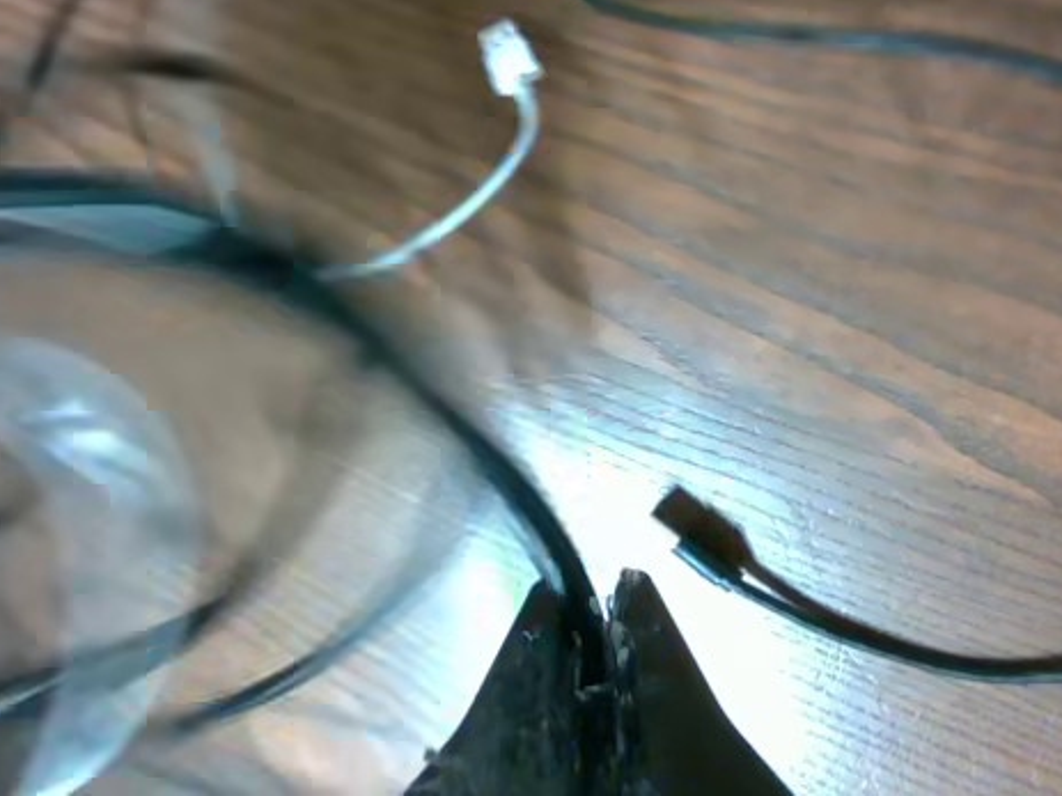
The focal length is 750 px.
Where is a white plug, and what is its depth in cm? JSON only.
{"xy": [512, 65], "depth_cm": 24.0}
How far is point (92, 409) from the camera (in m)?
0.34
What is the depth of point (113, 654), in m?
0.37
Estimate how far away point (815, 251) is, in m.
0.22
